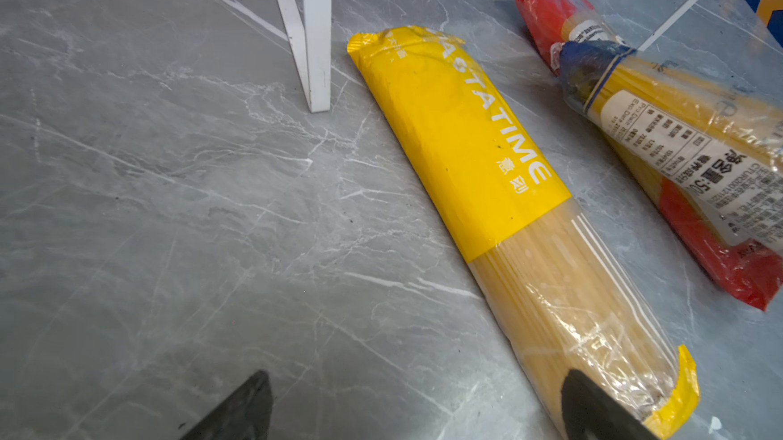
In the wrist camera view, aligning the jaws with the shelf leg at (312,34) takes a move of 2 inches to the left and 4 inches up.
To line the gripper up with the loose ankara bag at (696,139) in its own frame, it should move 6 inches to the right and 2 inches up.
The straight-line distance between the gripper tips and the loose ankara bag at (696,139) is 8 inches.
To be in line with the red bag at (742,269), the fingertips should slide 9 inches to the right.
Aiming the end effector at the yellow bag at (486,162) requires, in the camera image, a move up.
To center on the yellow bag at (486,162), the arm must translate right.
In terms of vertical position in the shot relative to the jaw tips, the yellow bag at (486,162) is further up.
